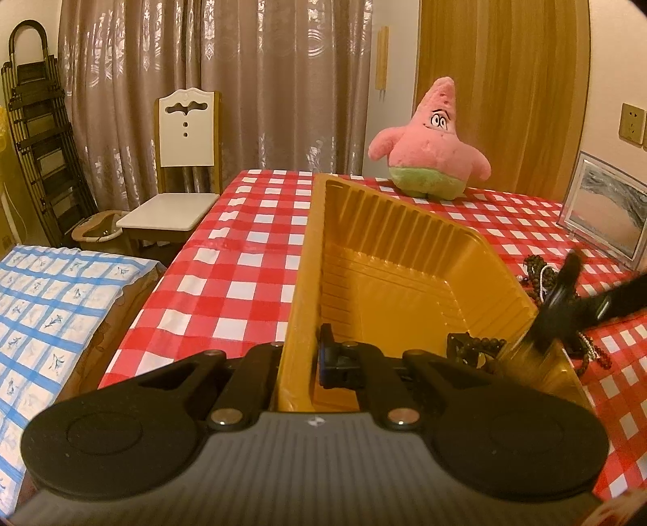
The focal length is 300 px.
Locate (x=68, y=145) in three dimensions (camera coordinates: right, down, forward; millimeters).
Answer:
(-1583, -707, 1346)

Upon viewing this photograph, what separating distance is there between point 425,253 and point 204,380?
10.83 inches

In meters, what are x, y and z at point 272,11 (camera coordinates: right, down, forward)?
(-0.195, -1.123, 1.040)

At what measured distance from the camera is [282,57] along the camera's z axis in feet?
3.881

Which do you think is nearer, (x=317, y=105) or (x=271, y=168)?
(x=317, y=105)

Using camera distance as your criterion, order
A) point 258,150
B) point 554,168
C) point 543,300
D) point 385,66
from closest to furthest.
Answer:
1. point 543,300
2. point 554,168
3. point 385,66
4. point 258,150

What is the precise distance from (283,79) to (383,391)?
1.465 m

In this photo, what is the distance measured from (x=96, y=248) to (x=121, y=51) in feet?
3.533

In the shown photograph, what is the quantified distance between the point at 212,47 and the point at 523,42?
1285 mm

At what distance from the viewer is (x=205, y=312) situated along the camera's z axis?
26.3 cm

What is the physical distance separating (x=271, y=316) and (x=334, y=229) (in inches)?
4.09

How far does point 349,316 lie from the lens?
23.3 centimetres

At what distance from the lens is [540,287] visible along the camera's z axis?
0.303 m

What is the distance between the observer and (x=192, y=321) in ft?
0.828

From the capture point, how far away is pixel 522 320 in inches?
8.04

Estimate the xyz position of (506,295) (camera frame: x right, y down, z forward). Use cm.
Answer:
(17.3, 3.5, 23.2)

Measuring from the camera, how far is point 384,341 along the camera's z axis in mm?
221

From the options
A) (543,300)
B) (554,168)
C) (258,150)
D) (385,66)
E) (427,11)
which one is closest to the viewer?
(543,300)

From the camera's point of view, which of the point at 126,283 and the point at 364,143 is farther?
the point at 364,143

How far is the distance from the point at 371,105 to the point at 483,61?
706mm

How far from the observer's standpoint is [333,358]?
3.73 inches

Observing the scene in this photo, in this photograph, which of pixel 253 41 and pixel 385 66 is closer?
pixel 385 66

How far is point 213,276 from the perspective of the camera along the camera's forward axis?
309 mm
